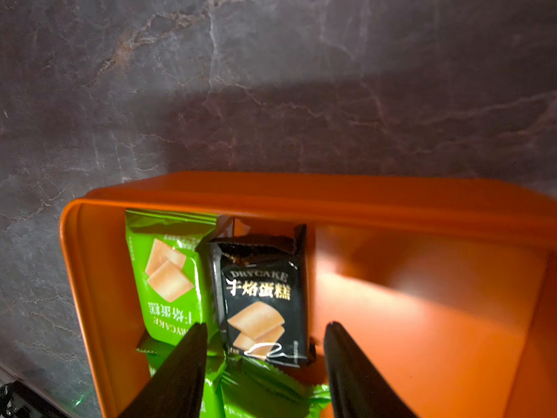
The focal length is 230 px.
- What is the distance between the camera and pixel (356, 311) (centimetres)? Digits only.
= 12.5
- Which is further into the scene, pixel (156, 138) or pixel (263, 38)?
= pixel (156, 138)
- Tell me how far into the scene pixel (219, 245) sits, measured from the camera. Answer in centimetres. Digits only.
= 11.5
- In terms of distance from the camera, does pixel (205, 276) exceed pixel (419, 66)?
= Yes
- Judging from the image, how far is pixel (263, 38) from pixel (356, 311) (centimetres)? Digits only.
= 13.3
